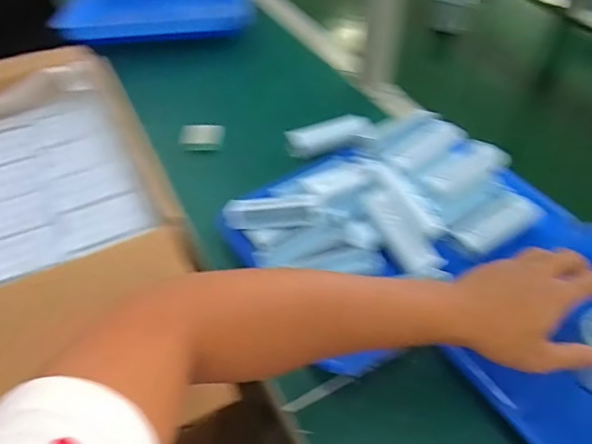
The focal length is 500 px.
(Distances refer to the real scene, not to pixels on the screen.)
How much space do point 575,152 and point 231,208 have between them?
95.3cm

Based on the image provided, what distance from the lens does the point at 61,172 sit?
0.613m

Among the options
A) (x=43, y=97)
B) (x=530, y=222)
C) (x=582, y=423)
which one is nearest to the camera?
(x=582, y=423)

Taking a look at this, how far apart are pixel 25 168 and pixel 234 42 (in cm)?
44.3

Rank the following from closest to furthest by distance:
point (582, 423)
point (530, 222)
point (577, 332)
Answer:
1. point (577, 332)
2. point (582, 423)
3. point (530, 222)

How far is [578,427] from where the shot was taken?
0.535 meters

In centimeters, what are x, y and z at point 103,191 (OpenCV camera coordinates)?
(-23.2, -3.6, 59.5)

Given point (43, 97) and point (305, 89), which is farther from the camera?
point (305, 89)

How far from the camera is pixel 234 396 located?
453mm

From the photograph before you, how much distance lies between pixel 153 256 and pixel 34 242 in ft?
0.529

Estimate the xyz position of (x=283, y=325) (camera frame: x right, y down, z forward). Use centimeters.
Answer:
(-0.9, 7.1, 34.6)

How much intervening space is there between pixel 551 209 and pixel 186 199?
23.52 inches

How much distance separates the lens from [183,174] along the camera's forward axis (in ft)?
3.009

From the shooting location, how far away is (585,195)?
3.886ft

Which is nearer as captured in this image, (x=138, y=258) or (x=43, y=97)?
(x=138, y=258)

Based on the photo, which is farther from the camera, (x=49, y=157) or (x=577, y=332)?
(x=49, y=157)

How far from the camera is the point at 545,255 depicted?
0.430 metres

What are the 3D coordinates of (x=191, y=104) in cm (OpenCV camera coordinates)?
(-19.2, -21.6, 91.6)

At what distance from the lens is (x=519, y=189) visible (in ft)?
2.009

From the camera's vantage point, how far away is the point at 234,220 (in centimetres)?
57.7

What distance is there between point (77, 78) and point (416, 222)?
48.5cm

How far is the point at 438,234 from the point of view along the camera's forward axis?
1.789ft

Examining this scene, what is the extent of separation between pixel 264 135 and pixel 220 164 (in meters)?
0.096
